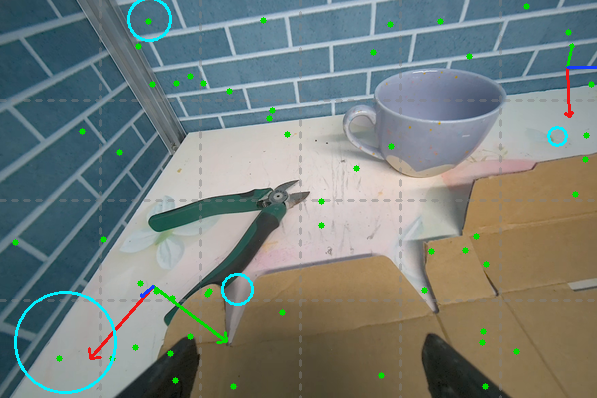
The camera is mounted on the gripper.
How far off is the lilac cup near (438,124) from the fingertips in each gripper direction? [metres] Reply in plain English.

0.118 meters to the right, 0.062 meters up and 0.148 meters forward, gripper frame.

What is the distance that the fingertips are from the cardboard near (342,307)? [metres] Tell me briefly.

roughly 0.095 meters

